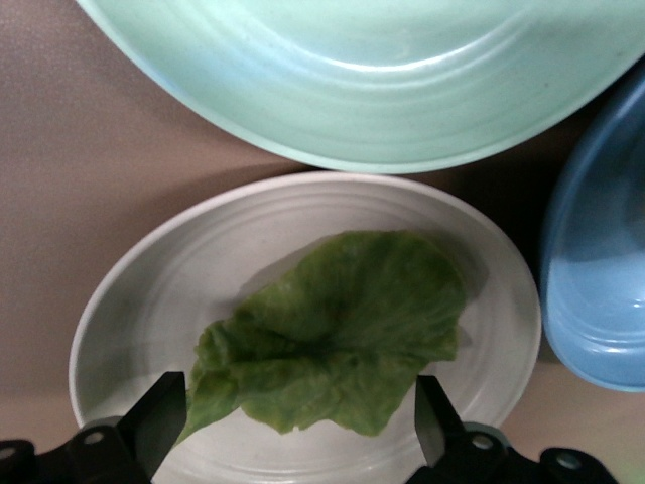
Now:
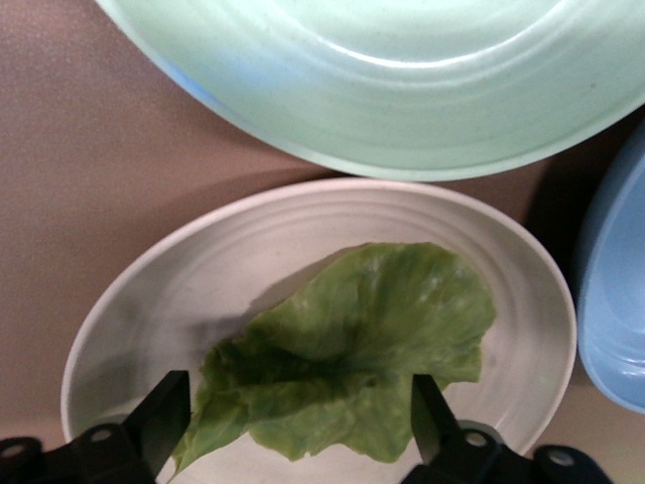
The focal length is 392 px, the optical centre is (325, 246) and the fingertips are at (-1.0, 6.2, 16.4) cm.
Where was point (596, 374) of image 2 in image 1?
[562, 352]
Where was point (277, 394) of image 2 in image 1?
[265, 370]
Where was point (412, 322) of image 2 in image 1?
[390, 304]
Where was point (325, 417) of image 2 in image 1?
[310, 393]
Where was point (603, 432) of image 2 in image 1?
[570, 404]
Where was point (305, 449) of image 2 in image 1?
[293, 423]
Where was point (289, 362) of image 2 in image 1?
[277, 341]
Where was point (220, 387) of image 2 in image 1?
[213, 365]
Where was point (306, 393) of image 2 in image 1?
[292, 369]
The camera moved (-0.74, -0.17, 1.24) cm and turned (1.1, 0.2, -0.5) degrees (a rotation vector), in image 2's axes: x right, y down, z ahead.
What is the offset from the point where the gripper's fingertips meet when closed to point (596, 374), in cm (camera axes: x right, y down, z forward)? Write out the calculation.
In image 1: (562, 352)
Lens distortion: small
Without the rotation = (562, 352) rotated by (-1.1, -0.2, 0.5) degrees = (560, 362)
Parallax in x = 560 - 596 = -36 px
Pixels from centre = 560 - 325 = 235 px
Depth = (focal length * move right - pixels from centre * move ahead) / parallax = (392 * (-0.74) - 235 * 1.24) / (-36) = (-290.08 - 291.4) / (-36) = -581.48 / (-36) = 16.2 cm
Right of the camera ≈ 11.4 cm
Down from the camera ≈ 5.3 cm
From the fingertips = (right, down, depth) - fingertips = (11.4, 5.3, 16.2) - (-1.0, 6.2, 16.4) = (12.4, -0.9, -0.2) cm
Between the fingers? no
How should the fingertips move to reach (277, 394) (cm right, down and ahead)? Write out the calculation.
In image 1: (265, 370)
Lens distortion: small
Without the rotation = (265, 370) rotated by (-1.1, -0.2, 0.5) degrees = (262, 378)
Parallax in y = 378 - 394 = -16 px
Pixels from centre = 378 - 246 = 132 px
Depth = (focal length * move down - pixels from centre * move ahead) / parallax = (392 * (-0.17) - 132 * 1.24) / (-16) = (-66.64 - 163.68) / (-16) = -230.32 / (-16) = 14.4 cm
Right of the camera = (x - centre x) * depth / focal length = (277 - 325) * 14.4 / 392 = -1.8 cm
Down from the camera = (y - centre y) * depth / focal length = (394 - 246) * 14.4 / 392 = 5.4 cm
From the fingertips = (right, down, depth) - fingertips = (-1.8, 5.4, 14.4) - (-1.0, 6.2, 16.4) = (-0.8, -0.8, -2.0) cm
Between the fingers? yes
